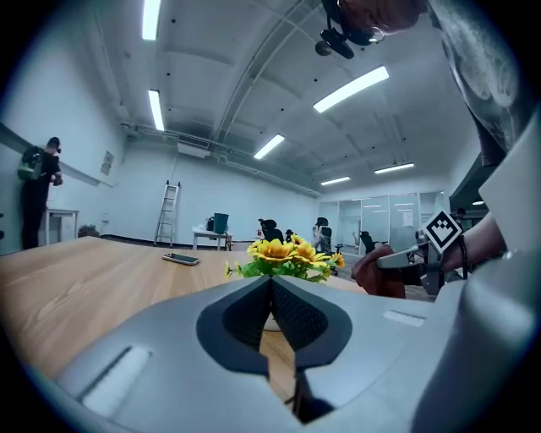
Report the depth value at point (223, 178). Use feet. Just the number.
14.0

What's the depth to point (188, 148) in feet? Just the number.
10.4

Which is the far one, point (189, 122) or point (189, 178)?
point (189, 178)

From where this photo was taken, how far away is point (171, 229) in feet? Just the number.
10.5

